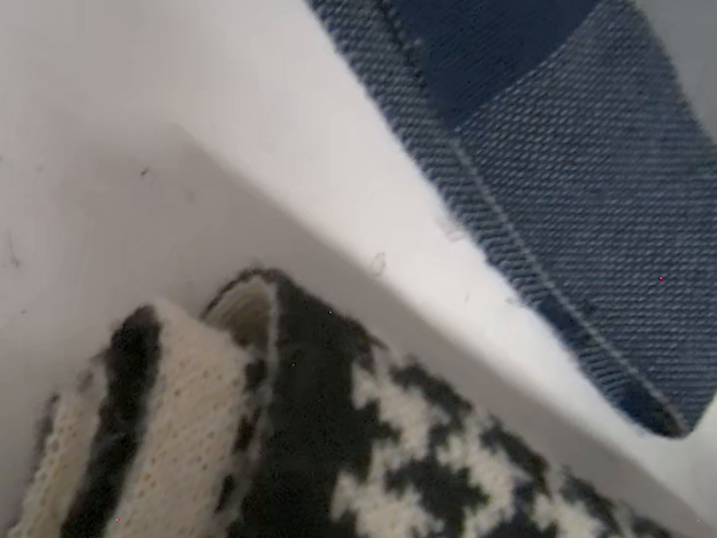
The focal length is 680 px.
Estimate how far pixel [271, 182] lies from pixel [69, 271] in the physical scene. 5.2 centimeters
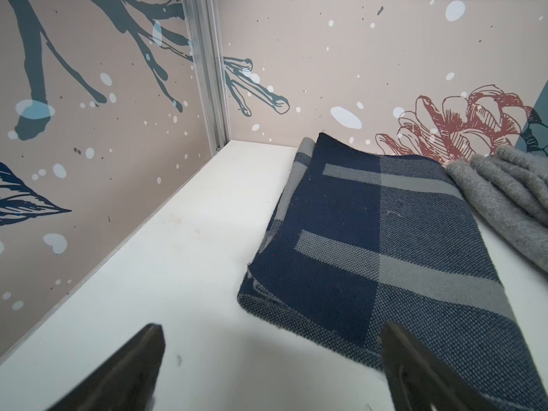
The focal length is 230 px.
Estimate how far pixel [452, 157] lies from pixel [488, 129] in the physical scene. 6.2 centimeters
